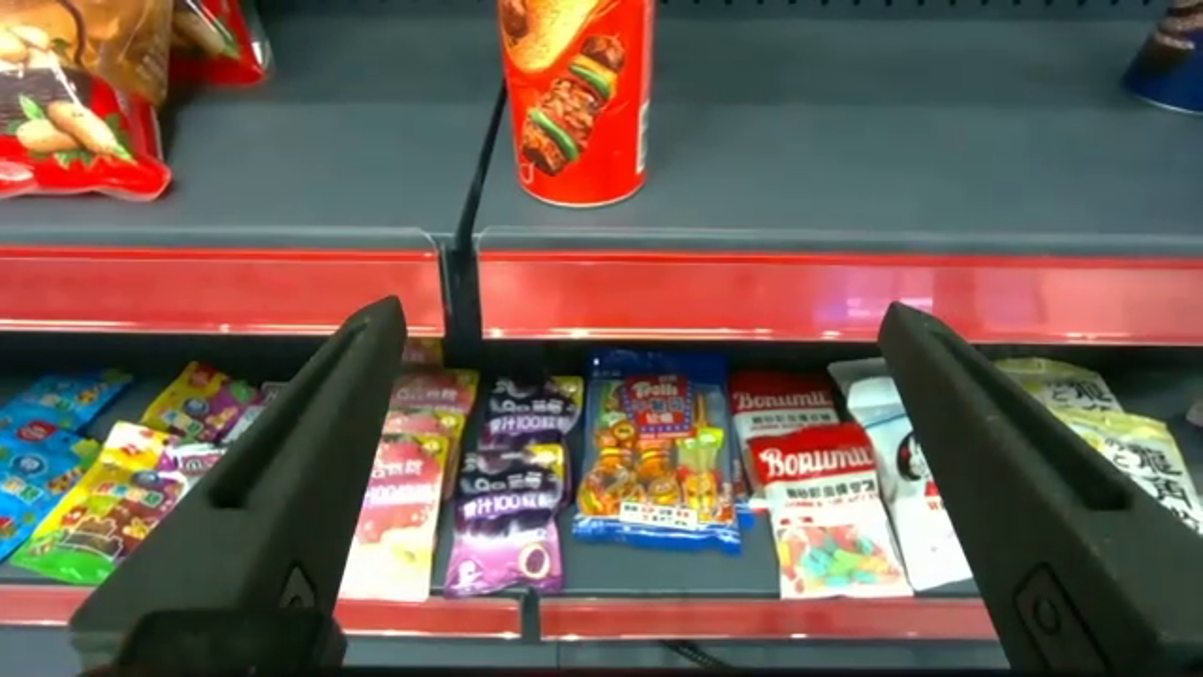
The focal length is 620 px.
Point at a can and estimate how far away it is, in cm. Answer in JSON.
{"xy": [574, 40], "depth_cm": 24.1}
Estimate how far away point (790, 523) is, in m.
0.600
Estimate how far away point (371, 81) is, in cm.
39.5
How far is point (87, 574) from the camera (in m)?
0.576
